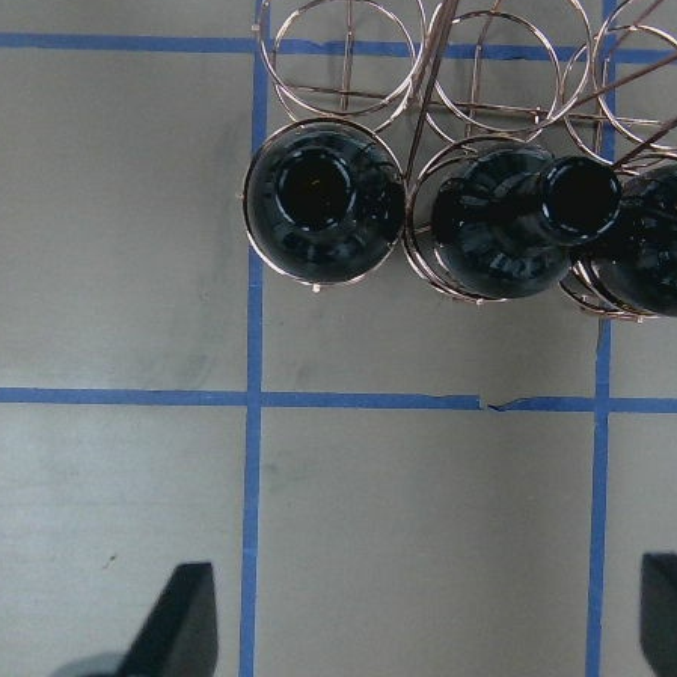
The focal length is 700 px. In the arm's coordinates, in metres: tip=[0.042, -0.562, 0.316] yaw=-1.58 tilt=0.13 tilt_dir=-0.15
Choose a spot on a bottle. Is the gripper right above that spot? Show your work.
Bottle: pixel (340, 168)
Spot straight below the gripper: (382, 418)
Gap right in the image ≈ -0.020 m
Gap up in the image ≈ 0.109 m
Image right, in the arm's axes = (cos(yaw), sin(yaw)) = (cos(-1.58), sin(-1.58)) = (-0.009, -1.000)
Image up, in the arm's axes = (-sin(yaw), cos(yaw)) = (1.000, -0.009)
Move = gap right × image right + gap up × image up = -0.020 × (-0.009, -1.000) + 0.109 × (1.000, -0.009) = (0.109, 0.019) m
Target = tip + move = (0.042, -0.562) + (0.109, 0.019) = (0.151, -0.543) m
Distance to move = √(0.109² + 0.019²) = 0.111 m
Lined up (within 0.02 m)? 0.111 ≥ 0.02, so no
